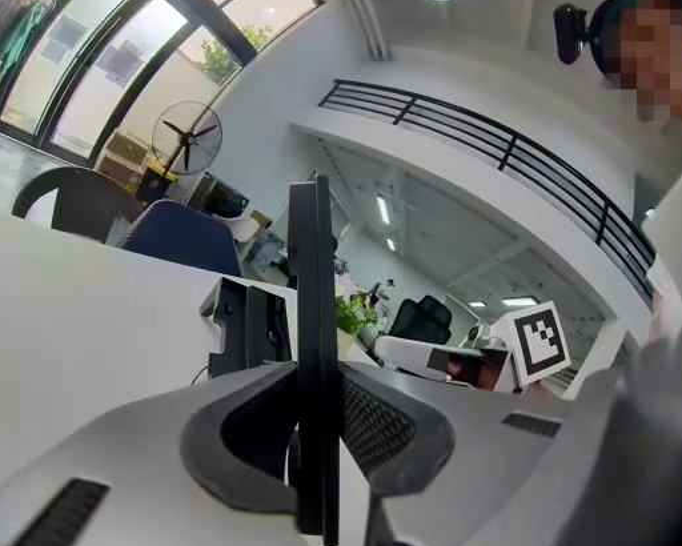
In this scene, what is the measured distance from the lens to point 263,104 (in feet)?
7.465

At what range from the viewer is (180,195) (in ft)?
6.752

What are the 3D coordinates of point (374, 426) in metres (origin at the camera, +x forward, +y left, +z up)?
(0.077, -0.016, -0.067)

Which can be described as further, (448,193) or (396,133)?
(448,193)

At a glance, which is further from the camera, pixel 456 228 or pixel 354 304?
pixel 456 228

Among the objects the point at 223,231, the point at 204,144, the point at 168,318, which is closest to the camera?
the point at 168,318

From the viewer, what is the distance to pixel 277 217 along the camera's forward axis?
3.925m

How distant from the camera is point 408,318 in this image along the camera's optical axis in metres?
1.620

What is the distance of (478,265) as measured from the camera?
362.3 centimetres

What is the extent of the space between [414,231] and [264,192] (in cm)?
335.6

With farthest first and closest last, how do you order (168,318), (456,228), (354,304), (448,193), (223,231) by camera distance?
1. (456,228)
2. (448,193)
3. (223,231)
4. (354,304)
5. (168,318)

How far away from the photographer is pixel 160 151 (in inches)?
63.99

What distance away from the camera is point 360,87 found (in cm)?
270.4

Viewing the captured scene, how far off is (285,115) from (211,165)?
4.823 feet

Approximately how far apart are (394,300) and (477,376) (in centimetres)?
525.3

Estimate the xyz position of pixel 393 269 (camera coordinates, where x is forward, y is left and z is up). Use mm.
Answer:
(5245, -1375, 82)

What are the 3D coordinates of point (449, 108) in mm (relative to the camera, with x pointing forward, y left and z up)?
(2191, -1586, 2244)

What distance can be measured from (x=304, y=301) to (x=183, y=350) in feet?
0.783

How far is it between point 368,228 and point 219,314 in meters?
5.539

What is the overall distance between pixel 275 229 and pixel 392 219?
2.675 m

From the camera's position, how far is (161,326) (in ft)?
0.682

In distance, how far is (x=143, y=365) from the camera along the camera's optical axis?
0.147m
